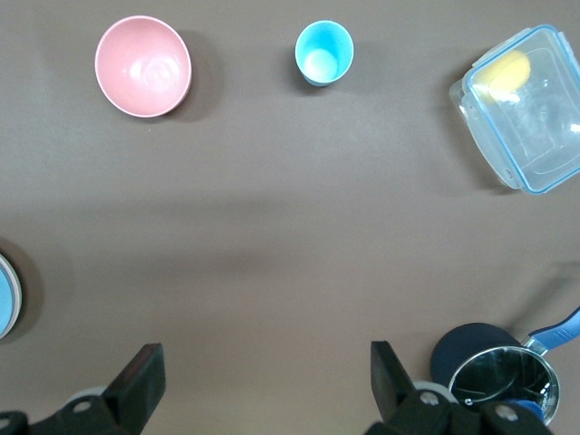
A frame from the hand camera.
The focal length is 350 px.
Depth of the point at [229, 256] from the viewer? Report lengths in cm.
It's 59.0 centimetres away.
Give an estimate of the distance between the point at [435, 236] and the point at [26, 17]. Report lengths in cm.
They're about 72.4 centimetres apart.
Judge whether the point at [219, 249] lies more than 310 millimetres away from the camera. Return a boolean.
True
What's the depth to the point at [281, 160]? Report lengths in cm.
It's roughly 56.0 centimetres from the lens.
